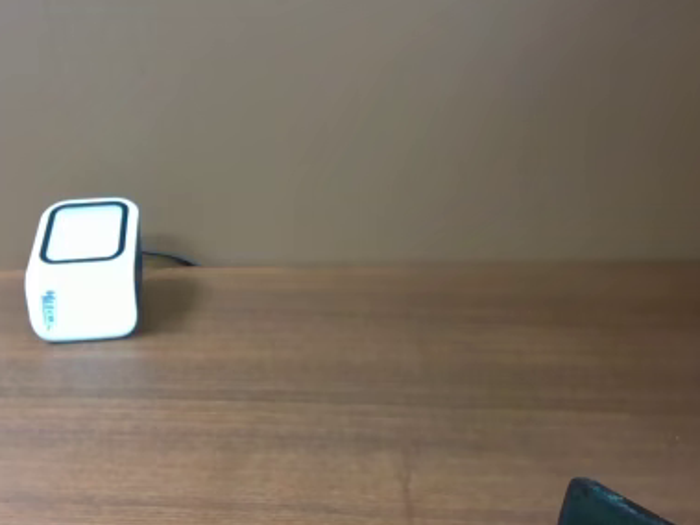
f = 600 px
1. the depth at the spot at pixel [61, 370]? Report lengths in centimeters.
43.9
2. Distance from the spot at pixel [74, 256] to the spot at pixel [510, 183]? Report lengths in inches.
16.5
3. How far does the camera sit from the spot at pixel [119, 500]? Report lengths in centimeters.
32.5
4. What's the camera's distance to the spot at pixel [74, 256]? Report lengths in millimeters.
480
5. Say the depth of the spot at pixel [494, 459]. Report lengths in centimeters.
37.5
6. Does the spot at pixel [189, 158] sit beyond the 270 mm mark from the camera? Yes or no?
Yes
